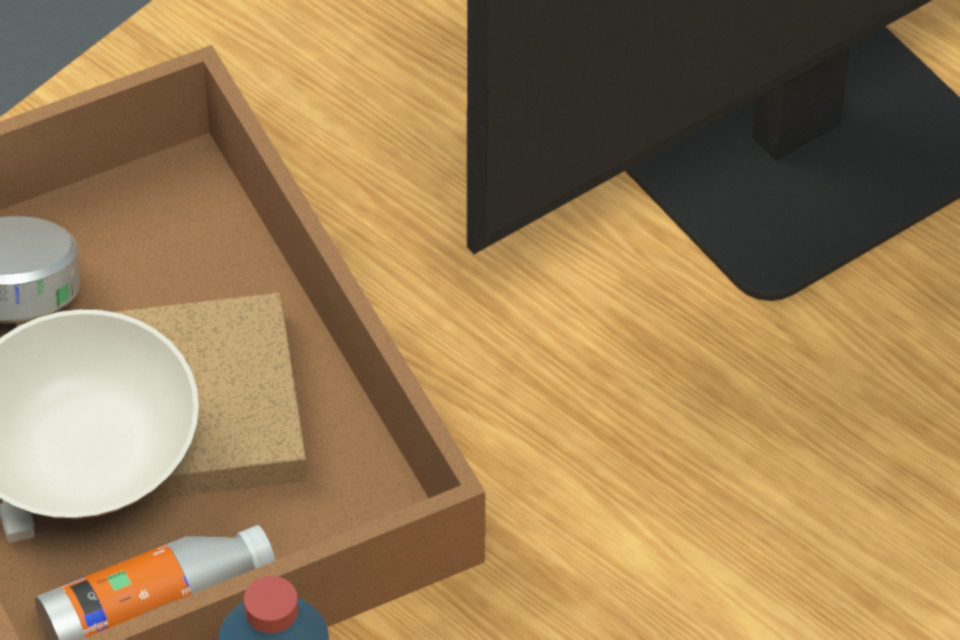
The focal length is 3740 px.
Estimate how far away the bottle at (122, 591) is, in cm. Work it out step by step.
Physical size ≈ 14.4 cm
Edge pixels: (41, 624), (265, 535)
Size in pixels = √((265 − 41)² + (624 − 535)²) = 241 px
Depth = focal length × physical size / size in pixels = 3740 × 14.4 / 241 = 223.5 cm
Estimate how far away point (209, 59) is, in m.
2.447
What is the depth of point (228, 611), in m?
2.201
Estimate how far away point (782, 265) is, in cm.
242.7
